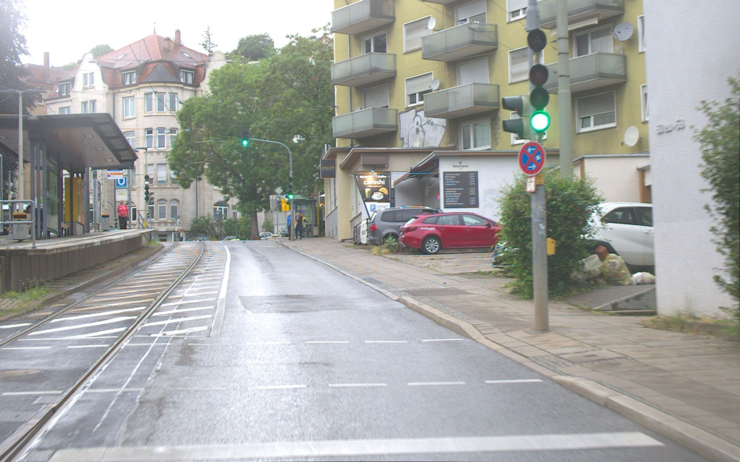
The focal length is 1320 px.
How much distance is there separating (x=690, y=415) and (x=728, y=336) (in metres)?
5.46

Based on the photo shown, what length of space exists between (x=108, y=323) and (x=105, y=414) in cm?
881

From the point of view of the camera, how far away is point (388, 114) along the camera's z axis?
6594 cm

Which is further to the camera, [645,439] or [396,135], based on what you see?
[396,135]

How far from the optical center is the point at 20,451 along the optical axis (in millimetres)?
8638

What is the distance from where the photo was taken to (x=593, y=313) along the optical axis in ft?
62.1

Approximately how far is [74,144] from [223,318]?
24438 mm

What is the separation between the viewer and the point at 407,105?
218 feet

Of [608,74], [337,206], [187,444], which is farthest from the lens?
[337,206]

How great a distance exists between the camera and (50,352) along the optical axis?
1457 centimetres

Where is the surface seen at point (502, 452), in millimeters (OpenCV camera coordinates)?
(849, 1413, 8311)

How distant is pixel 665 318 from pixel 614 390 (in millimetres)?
6379

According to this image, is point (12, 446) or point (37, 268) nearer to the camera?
point (12, 446)

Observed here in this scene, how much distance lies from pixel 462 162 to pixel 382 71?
1231 cm

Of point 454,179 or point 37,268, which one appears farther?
point 454,179

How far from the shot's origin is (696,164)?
16454 millimetres

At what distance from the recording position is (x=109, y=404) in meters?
10.5

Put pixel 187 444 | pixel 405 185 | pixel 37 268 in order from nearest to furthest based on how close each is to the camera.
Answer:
pixel 187 444 < pixel 37 268 < pixel 405 185

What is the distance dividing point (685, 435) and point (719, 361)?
3.91 metres

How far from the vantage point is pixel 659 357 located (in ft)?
41.5

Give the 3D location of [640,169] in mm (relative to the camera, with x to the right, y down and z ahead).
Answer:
(8762, -1797, 42376)

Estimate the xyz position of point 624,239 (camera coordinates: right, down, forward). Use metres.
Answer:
(4.70, 0.24, 24.17)

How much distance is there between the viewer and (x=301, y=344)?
15.5 m
